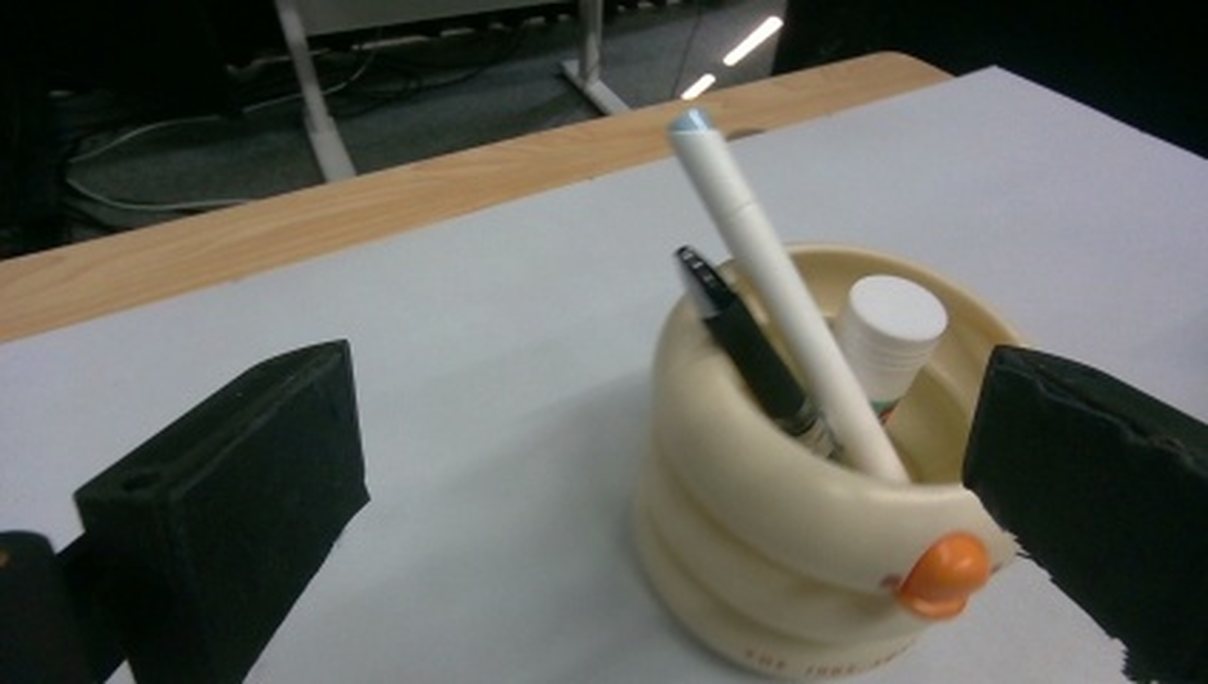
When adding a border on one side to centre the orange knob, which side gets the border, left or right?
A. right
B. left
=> A
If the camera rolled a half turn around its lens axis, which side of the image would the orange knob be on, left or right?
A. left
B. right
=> A
